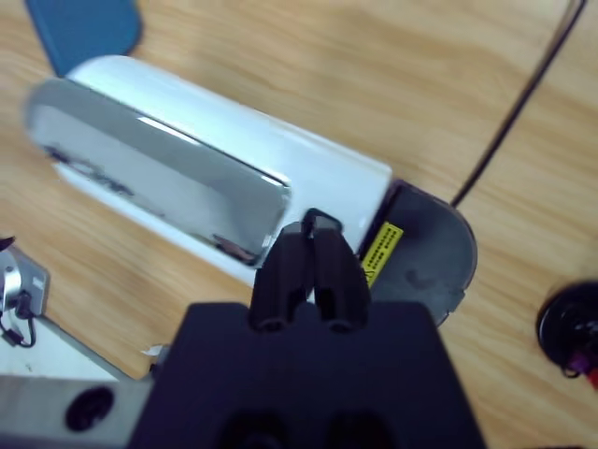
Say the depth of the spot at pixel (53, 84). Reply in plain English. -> Measured from the camera, the spot at pixel (53, 84) is 15.3cm away.
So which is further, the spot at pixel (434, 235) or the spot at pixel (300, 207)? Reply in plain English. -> Seen from the camera, of the spot at pixel (434, 235) and the spot at pixel (300, 207) the further one is the spot at pixel (434, 235).
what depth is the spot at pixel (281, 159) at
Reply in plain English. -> In this image, the depth of the spot at pixel (281, 159) is roughly 14.3cm.
